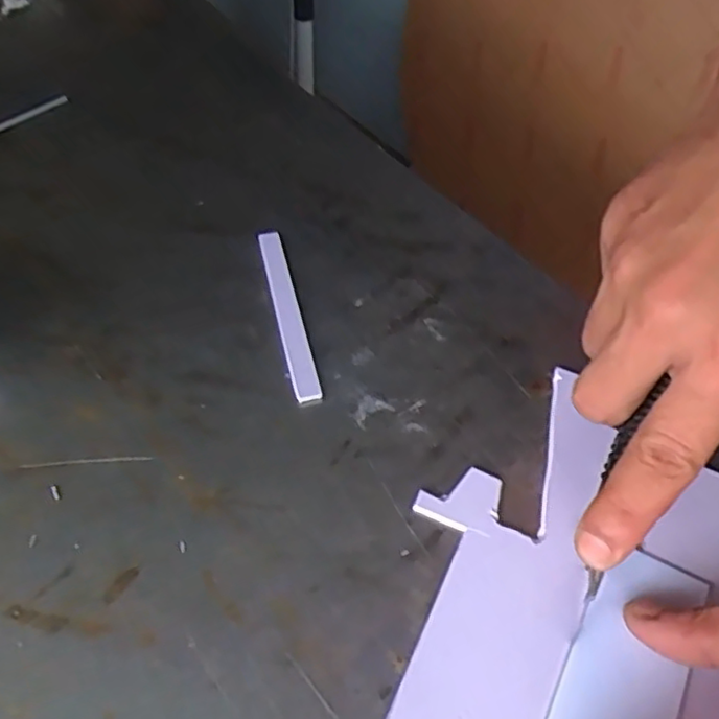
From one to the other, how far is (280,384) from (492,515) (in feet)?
0.367

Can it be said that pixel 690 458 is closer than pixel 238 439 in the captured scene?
Yes

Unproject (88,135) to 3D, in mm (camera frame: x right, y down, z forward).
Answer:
(-167, -138, 419)

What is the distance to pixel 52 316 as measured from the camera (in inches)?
13.22

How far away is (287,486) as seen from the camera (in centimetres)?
28.3

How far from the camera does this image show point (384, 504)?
0.280 meters

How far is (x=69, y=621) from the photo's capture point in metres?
0.250

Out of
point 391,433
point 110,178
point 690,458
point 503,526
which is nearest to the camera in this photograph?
point 690,458

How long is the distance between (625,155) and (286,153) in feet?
2.732

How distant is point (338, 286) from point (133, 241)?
11.4cm

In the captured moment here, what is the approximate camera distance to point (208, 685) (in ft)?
0.782

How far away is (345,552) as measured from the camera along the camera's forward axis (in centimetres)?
26.9

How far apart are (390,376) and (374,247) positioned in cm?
8.6

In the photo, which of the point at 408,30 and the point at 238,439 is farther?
the point at 408,30

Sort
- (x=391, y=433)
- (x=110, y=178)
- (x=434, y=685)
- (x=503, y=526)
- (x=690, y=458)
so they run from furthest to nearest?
(x=110, y=178) → (x=391, y=433) → (x=503, y=526) → (x=434, y=685) → (x=690, y=458)

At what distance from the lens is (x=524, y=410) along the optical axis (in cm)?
30.9

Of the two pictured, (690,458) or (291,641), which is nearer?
(690,458)

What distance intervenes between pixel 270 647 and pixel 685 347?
0.572ft

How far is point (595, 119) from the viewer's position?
1.080 meters

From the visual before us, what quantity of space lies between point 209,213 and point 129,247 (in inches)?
1.87

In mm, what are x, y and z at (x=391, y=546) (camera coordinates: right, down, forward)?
(13, 74, 270)

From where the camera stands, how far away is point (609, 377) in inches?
9.07

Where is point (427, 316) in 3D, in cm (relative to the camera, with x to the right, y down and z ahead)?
(3.4, -2.2, 34.2)
